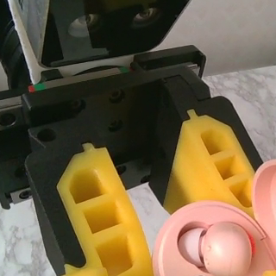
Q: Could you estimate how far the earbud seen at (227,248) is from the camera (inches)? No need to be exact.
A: Approx. 4 inches
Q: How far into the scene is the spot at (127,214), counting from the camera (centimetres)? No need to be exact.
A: Approx. 11 centimetres
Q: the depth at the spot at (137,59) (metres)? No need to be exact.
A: Approx. 0.15 metres
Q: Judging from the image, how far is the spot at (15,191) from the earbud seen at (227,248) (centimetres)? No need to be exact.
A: Approx. 10 centimetres
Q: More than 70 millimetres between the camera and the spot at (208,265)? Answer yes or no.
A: Yes
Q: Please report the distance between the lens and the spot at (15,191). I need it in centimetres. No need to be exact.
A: Approx. 15 centimetres
